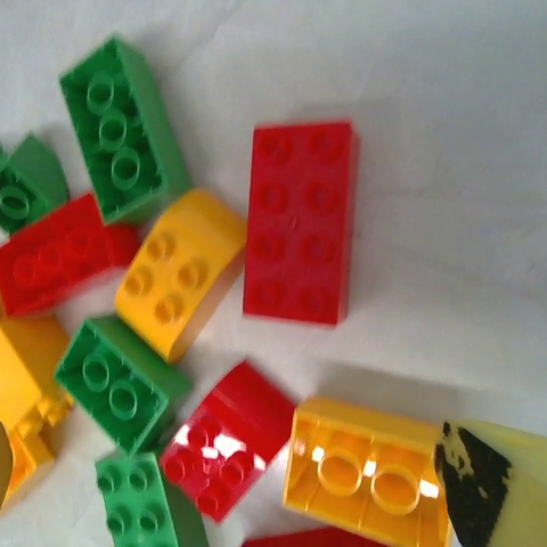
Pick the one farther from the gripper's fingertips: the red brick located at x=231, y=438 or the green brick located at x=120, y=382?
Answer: green brick
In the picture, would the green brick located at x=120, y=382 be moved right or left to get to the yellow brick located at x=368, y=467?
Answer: right
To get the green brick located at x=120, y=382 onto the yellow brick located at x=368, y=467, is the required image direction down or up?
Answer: down
